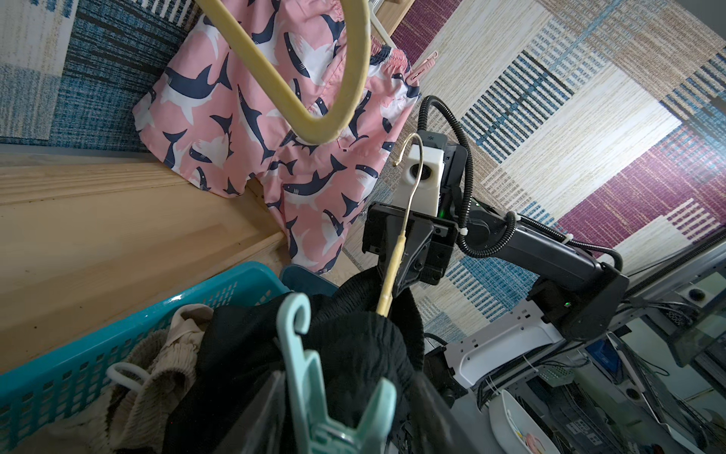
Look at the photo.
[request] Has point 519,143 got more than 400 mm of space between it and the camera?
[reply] Yes
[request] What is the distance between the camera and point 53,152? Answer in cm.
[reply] Approximately 40.2 cm.
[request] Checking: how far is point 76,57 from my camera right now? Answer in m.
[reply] Roughly 0.381 m from the viewpoint.
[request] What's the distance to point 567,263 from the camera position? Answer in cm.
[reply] That's 38.0 cm.
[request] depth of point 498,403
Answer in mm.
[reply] About 682 mm from the camera.
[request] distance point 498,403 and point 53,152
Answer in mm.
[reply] I'd say 1073 mm.
